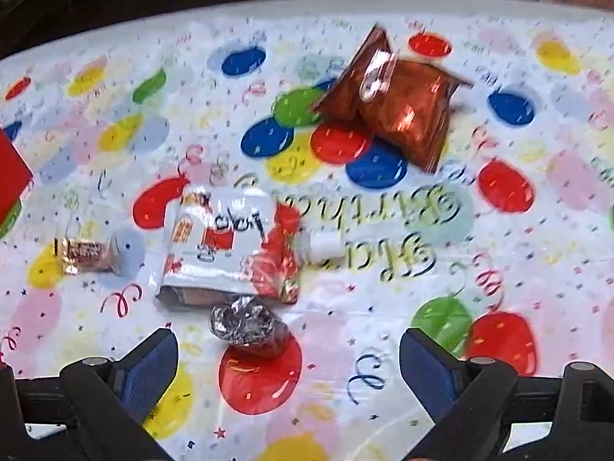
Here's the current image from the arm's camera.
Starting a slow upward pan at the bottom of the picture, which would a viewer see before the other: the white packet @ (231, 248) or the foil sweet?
The foil sweet

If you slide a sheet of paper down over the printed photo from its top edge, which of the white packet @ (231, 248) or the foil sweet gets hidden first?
The white packet

